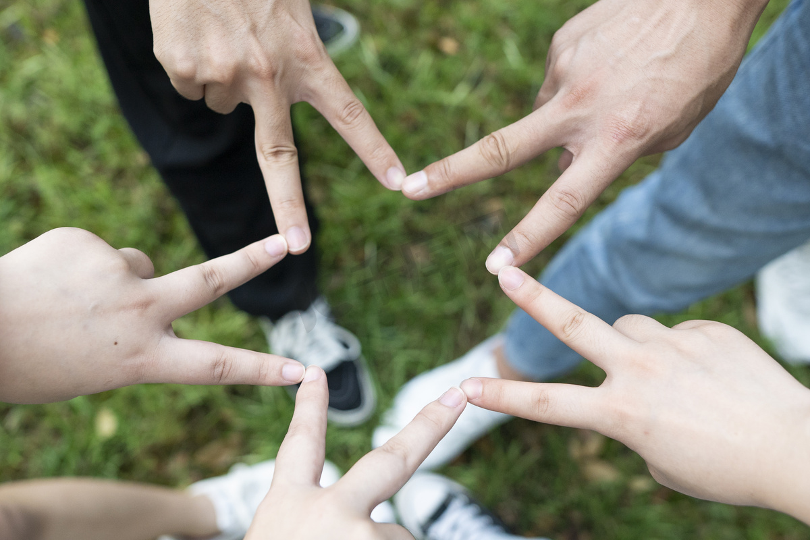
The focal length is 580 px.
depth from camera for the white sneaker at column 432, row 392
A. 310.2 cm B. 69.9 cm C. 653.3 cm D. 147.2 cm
B
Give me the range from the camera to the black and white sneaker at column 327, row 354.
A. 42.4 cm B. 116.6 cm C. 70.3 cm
C
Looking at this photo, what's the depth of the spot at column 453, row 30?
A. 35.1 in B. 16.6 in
A
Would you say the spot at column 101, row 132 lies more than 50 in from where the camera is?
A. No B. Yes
A
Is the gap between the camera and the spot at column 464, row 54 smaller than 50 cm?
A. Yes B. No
B
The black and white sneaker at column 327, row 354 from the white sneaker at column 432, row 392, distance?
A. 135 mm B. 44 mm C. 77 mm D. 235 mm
A
